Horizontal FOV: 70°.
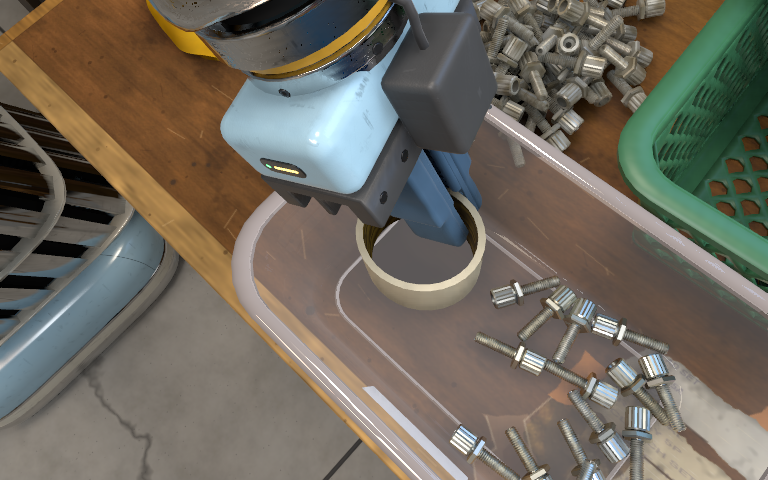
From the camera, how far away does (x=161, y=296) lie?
1.084m

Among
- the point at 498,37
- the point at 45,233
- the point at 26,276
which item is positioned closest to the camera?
the point at 498,37

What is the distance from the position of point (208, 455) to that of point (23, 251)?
0.459 metres

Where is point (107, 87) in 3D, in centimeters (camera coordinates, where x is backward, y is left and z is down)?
(-36.4, 18.5, -10.2)

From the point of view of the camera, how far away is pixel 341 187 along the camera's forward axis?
0.576 feet

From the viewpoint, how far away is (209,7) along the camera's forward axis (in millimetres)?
139

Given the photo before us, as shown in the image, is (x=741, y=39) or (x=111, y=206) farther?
(x=111, y=206)

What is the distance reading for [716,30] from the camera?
216 millimetres

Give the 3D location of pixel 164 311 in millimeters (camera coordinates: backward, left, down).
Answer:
(-1072, 432, 141)

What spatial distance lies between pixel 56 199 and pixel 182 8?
819 mm

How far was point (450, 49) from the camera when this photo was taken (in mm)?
165

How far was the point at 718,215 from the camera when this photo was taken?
190 millimetres

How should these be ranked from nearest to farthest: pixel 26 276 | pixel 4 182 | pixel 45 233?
pixel 4 182
pixel 45 233
pixel 26 276

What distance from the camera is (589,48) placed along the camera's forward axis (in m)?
0.306

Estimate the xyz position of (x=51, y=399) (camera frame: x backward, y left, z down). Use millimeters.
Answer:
(-1010, 616, 296)

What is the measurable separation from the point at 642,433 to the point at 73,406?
107.2 centimetres

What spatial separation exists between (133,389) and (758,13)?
1.081 metres

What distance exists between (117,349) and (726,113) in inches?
42.11

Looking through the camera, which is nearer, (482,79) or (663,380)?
(482,79)

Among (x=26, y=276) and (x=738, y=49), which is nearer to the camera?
(x=738, y=49)

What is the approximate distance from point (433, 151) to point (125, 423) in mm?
990

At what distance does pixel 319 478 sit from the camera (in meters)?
0.938

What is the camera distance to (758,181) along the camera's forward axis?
0.297m
